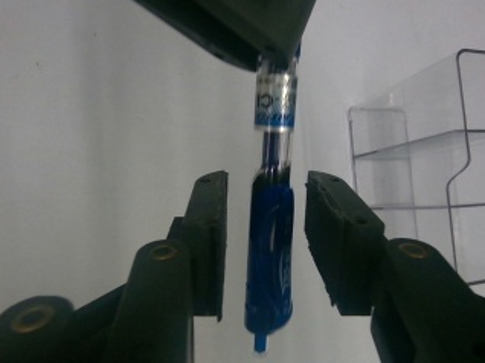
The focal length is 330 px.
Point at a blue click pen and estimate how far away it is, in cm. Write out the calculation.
Position in the image: (267, 305)
Endpoints: (268, 333), (274, 65)
Size in pixels = sqrt((274 - 268)^2 + (333 - 65)^2) = 268 px
Actual size ≈ 8.0 cm
Depth = focal length * actual size / size in pixels = 330 * 8.0 / 268 = 9.9 cm
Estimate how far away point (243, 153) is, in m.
0.244
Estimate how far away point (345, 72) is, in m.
0.274
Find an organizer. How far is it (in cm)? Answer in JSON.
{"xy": [452, 165], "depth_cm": 17.8}
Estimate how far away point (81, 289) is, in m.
0.208
